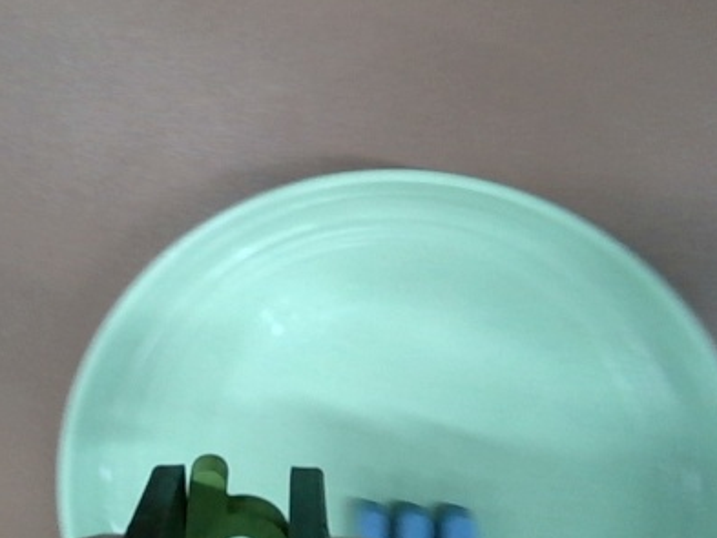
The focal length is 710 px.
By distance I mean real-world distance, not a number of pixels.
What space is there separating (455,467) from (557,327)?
54mm

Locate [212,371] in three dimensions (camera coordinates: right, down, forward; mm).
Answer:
(-46, 32, 221)

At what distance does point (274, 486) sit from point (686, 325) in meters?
0.130

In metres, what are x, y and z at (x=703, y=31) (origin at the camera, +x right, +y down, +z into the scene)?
(0.099, -0.069, 0.216)

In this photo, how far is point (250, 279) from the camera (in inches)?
8.42

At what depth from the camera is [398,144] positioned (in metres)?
0.221

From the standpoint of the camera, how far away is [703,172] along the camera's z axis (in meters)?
0.220

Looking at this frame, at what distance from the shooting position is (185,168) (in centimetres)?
22.3

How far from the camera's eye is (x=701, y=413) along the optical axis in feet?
0.677

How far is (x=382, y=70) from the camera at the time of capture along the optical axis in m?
0.218

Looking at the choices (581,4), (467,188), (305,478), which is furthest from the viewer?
(581,4)

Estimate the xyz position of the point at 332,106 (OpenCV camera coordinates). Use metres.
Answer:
(-0.008, -0.050, 0.220)

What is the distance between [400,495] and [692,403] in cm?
8.9

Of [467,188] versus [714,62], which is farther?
[714,62]

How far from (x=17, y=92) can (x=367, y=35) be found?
0.379 feet

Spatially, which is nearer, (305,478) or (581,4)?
(305,478)

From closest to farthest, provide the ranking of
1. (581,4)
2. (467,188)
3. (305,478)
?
(305,478), (467,188), (581,4)

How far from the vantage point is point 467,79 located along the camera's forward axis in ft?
0.716

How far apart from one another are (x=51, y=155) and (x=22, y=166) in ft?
0.036

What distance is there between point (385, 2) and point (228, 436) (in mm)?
144

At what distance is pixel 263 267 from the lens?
8.38 inches

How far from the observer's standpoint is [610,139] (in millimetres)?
220
